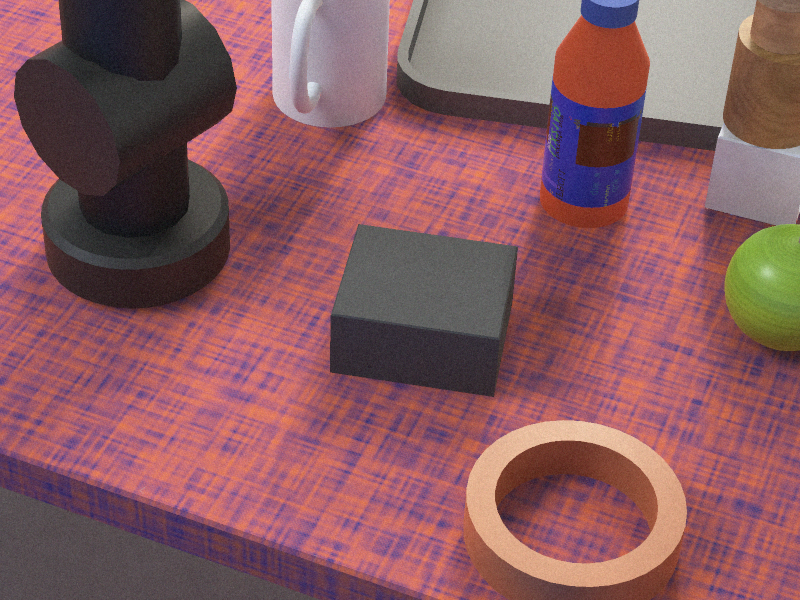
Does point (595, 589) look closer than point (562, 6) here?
Yes

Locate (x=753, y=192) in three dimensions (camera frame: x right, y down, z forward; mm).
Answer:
(199, -61, 1036)

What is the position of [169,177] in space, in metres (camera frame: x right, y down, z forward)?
(-0.119, -0.063, 0.951)

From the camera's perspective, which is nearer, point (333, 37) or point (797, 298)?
point (797, 298)

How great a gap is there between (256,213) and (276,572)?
0.24 m

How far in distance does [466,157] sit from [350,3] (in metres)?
0.12

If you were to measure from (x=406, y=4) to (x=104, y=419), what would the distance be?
1.347 feet

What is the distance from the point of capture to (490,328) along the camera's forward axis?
2.999ft

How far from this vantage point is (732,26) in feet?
3.91

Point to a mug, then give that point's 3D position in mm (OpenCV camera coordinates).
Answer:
(330, 59), at (-40, -140, 1067)

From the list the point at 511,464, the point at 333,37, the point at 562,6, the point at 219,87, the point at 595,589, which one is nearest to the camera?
the point at 595,589

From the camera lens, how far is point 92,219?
3.175ft

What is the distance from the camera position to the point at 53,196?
98.8cm

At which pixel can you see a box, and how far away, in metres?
(423, 310), 0.922 metres

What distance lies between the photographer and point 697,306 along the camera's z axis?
0.99 metres

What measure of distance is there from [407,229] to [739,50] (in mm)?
207

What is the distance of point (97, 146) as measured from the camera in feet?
2.96

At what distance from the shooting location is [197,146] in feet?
3.55

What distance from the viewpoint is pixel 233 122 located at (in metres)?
1.10
